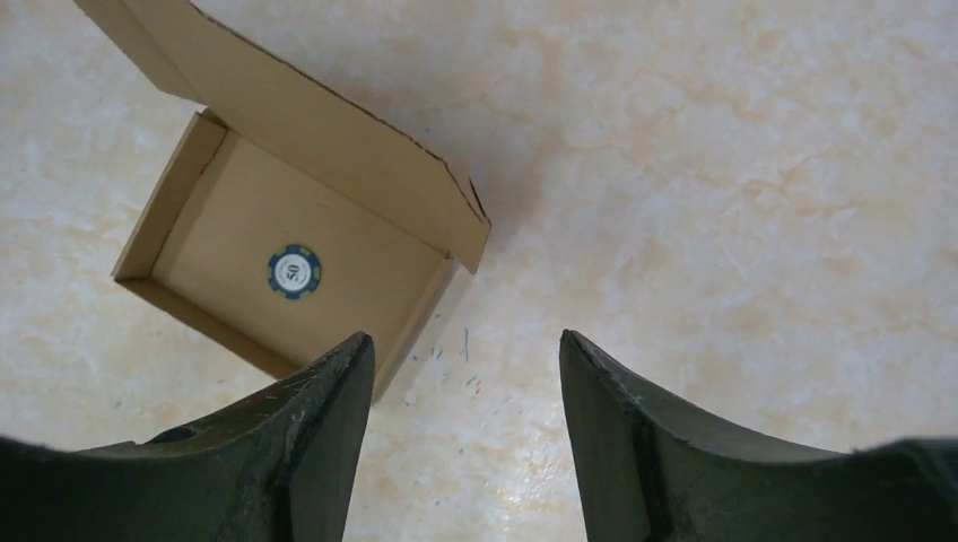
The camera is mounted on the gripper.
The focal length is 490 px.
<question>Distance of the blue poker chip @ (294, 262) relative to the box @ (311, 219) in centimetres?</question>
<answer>3.4</answer>
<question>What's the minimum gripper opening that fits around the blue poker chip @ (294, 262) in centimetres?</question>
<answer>3.9</answer>
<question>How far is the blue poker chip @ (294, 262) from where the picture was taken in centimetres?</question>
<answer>35.9</answer>
